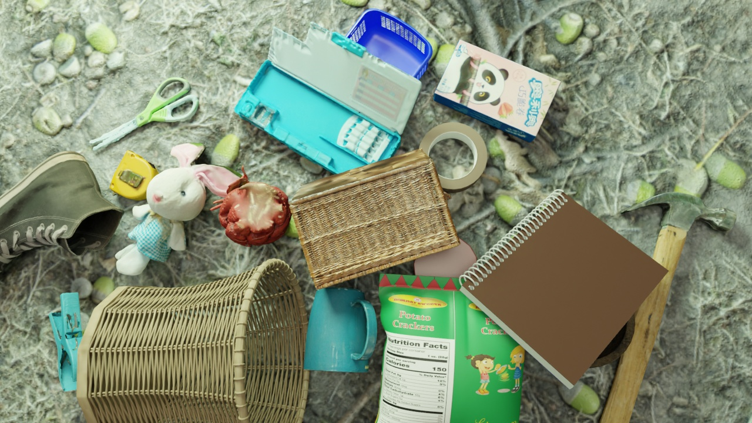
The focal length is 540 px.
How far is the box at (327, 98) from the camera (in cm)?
74.6
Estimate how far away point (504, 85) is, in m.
0.74
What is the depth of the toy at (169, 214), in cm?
72.5
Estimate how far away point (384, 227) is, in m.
0.62
